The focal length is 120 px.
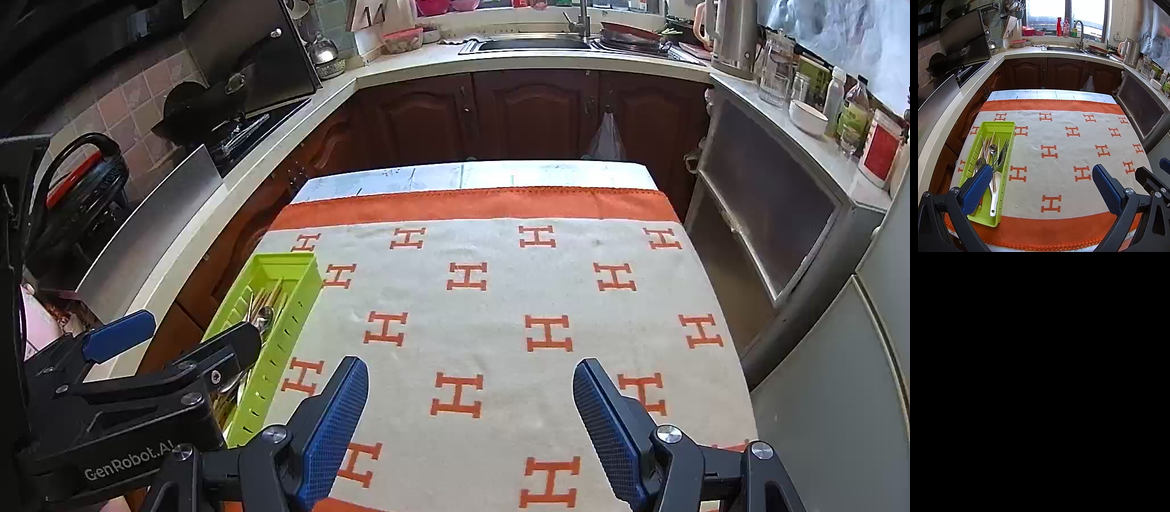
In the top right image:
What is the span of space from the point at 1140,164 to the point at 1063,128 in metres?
0.319

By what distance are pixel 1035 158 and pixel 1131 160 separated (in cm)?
32.9

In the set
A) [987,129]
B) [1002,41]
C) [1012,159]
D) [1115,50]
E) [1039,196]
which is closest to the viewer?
[1039,196]

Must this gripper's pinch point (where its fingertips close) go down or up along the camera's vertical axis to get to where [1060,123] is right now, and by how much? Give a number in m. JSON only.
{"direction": "up", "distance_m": 0.052}

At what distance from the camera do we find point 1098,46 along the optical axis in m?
1.166

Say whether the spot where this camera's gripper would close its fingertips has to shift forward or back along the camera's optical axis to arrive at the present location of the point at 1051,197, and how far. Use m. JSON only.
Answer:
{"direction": "forward", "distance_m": 0.124}

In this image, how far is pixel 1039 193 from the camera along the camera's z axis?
26.0 centimetres

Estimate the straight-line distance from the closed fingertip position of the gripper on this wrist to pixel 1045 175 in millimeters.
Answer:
187

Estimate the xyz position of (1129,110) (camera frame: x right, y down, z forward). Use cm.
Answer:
(75.1, -14.7, 84.0)

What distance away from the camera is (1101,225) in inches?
7.49

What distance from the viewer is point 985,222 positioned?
0.191 meters

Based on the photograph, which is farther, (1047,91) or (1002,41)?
(1002,41)

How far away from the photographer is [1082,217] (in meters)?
0.212

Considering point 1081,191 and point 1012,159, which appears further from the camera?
point 1012,159

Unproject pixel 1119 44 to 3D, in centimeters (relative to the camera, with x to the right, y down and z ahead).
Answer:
(84.0, -91.5, 87.2)

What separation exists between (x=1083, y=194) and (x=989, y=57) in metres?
1.008

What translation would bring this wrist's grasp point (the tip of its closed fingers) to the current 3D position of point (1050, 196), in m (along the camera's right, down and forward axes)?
(0.021, 0.130, 0.126)

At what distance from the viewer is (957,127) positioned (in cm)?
37.4

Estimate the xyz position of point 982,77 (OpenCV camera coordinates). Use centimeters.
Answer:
(-31.2, -25.2, 51.9)

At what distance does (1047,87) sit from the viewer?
1.049m

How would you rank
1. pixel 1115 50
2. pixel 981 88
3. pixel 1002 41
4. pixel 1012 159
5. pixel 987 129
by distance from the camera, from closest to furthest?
1. pixel 1012 159
2. pixel 987 129
3. pixel 981 88
4. pixel 1002 41
5. pixel 1115 50

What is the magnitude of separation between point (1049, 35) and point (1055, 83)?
75.6 centimetres

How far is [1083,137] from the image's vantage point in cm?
38.1

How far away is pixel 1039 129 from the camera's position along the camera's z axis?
402 mm

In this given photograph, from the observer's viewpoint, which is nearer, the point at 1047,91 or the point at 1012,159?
the point at 1012,159

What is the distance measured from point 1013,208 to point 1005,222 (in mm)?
43

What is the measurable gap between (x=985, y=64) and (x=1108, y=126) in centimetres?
79.5
